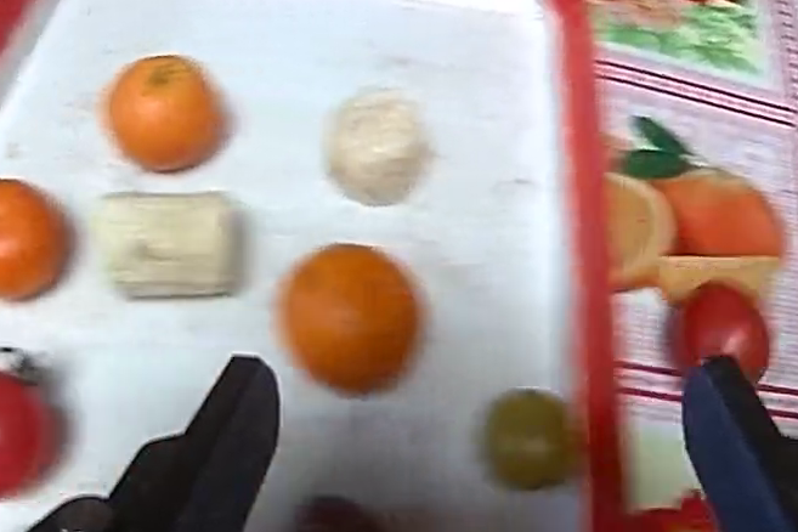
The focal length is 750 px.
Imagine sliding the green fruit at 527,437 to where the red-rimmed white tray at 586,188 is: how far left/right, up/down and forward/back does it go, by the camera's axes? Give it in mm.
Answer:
20 mm to the right, 58 mm up and 47 mm forward
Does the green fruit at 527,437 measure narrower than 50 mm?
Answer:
yes
